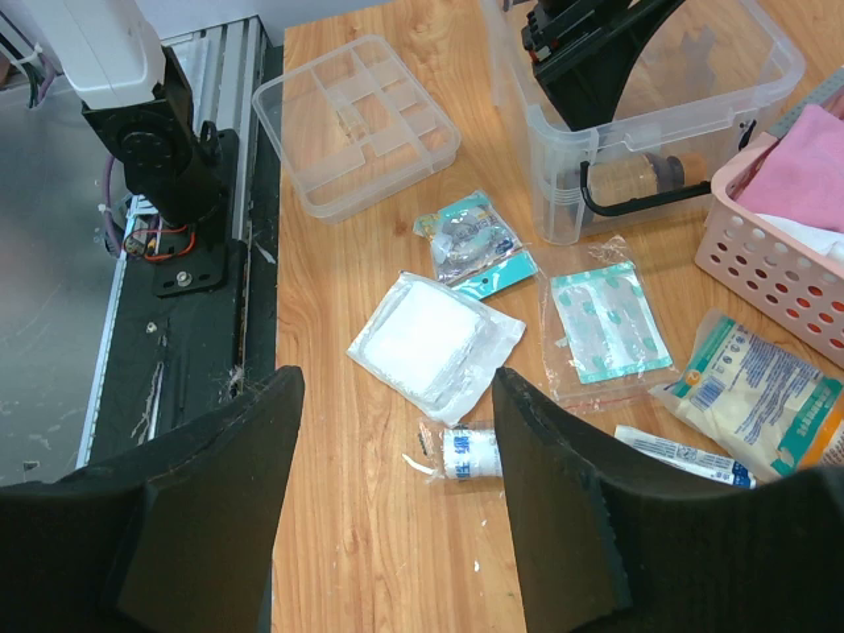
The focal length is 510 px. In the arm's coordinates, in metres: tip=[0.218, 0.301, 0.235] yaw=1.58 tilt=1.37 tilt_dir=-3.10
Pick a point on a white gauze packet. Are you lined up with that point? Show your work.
White gauze packet: at (431, 342)
Where the gripper would land if lowered straight down: (457, 500)
Offset right in the image ~ -0.014 m
Offset up in the image ~ 0.110 m
Image right, in the arm's axes = (cos(yaw), sin(yaw)) = (cos(1.58), sin(1.58)) = (-0.009, 1.000)
Image up, in the arm's axes = (-sin(yaw), cos(yaw)) = (-1.000, -0.009)
Move = offset right * image right + offset up * image up = -0.014 * (-0.009, 1.000) + 0.110 * (-1.000, -0.009) = (-0.110, -0.015) m
Target = tip + move = (0.218, 0.301) + (-0.110, -0.015) = (0.108, 0.286) m
Distance to move = sqrt((-0.110)**2 + (-0.015)**2) = 0.111 m
Lined up (within 0.02 m)? 0.111 >= 0.02, so no
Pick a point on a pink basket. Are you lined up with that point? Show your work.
Pink basket: at (795, 284)
Where the gripper would land if lowered straight down: (457, 500)
Offset right in the image ~ 0.221 m
Offset up in the image ~ 0.112 m
Image right, in the arm's axes = (cos(yaw), sin(yaw)) = (cos(1.58), sin(1.58)) = (-0.009, 1.000)
Image up, in the arm's axes = (-sin(yaw), cos(yaw)) = (-1.000, -0.009)
Move = offset right * image right + offset up * image up = 0.221 * (-0.009, 1.000) + 0.112 * (-1.000, -0.009) = (-0.114, 0.220) m
Target = tip + move = (0.218, 0.301) + (-0.114, 0.220) = (0.104, 0.521) m
Distance to move = sqrt((-0.114)**2 + 0.220**2) = 0.248 m
Lined up (within 0.02 m)? 0.248 >= 0.02, so no
